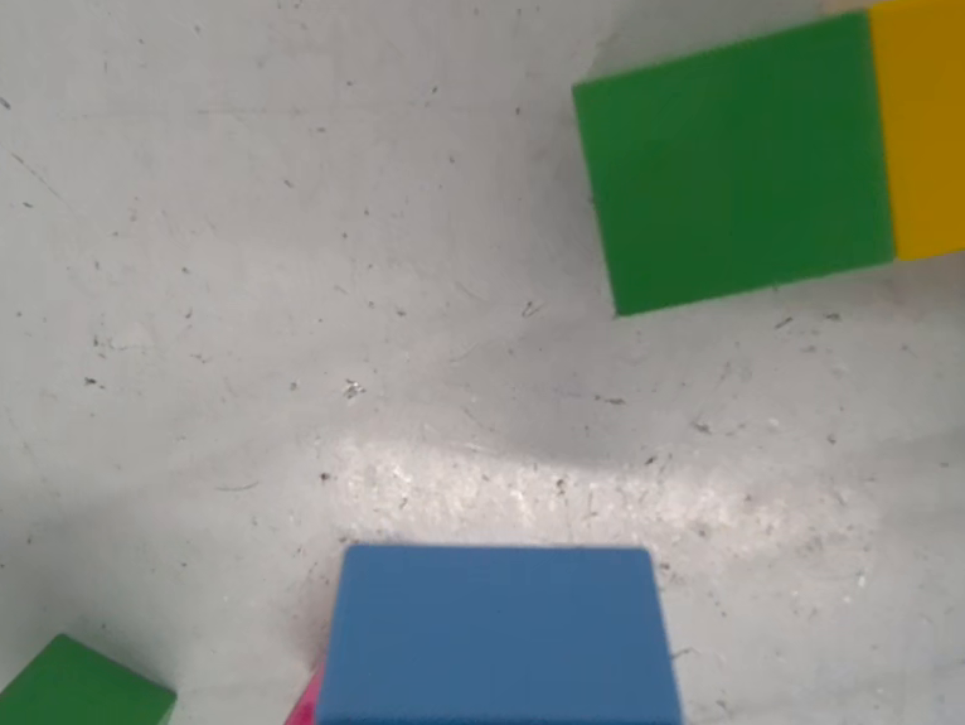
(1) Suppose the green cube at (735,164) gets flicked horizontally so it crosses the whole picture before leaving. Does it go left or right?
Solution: left
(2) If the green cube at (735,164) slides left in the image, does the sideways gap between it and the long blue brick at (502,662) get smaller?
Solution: yes
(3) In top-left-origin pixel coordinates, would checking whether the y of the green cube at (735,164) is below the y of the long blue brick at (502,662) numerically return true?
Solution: yes
